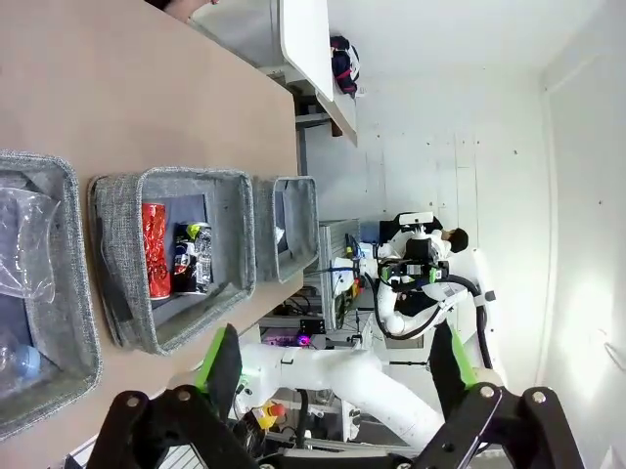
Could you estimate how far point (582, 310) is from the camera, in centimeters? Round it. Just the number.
236

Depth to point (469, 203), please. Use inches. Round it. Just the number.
131

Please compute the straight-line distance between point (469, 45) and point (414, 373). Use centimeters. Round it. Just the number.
331

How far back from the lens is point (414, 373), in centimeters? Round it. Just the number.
355

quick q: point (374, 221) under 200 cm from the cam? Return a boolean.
False

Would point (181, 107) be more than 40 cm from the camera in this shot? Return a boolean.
True

